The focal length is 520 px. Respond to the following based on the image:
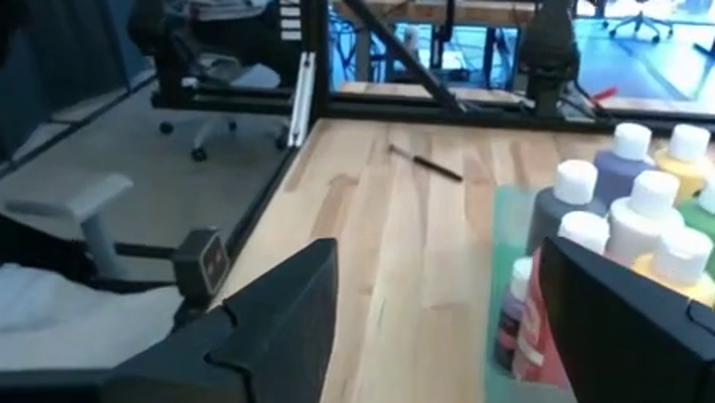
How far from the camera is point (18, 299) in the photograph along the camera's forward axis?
66.5cm

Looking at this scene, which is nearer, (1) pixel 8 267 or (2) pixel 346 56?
(1) pixel 8 267

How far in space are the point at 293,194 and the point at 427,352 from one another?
29.0cm

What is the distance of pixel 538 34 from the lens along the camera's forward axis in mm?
735

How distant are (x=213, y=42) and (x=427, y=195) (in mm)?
1860

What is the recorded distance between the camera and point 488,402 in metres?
0.347

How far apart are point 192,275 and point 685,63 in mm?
4488

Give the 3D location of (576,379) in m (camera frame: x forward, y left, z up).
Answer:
(0.090, -0.039, -0.032)

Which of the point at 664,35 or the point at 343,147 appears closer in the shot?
the point at 343,147

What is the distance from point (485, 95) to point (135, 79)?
309.0 centimetres

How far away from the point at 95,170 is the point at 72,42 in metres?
0.928

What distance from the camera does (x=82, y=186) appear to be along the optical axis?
0.783 metres

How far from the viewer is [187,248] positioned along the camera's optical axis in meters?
0.463

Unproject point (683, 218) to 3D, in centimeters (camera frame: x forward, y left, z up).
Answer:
(34.5, -22.9, -1.2)

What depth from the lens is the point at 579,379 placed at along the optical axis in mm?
89

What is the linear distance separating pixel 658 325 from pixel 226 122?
2.902m

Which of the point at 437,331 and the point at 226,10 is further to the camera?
the point at 226,10

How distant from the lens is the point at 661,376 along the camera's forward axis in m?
0.066

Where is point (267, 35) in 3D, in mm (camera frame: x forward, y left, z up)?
(2203, 373, 701)

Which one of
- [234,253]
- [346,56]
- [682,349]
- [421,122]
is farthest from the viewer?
[346,56]

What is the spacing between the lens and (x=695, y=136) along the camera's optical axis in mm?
394

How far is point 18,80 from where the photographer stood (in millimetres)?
2589

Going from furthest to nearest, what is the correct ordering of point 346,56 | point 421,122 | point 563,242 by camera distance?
point 346,56 → point 421,122 → point 563,242
